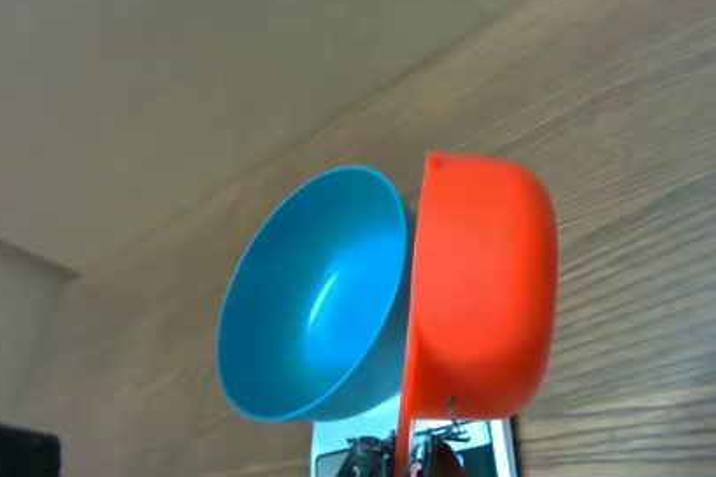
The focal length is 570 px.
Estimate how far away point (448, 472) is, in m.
0.078
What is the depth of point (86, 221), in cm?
82.1
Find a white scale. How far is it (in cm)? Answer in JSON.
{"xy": [486, 455], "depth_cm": 31.8}
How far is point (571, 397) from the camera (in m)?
0.322
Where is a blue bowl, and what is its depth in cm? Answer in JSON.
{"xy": [311, 341], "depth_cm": 41.8}
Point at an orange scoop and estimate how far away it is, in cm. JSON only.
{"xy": [483, 269], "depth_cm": 9.1}
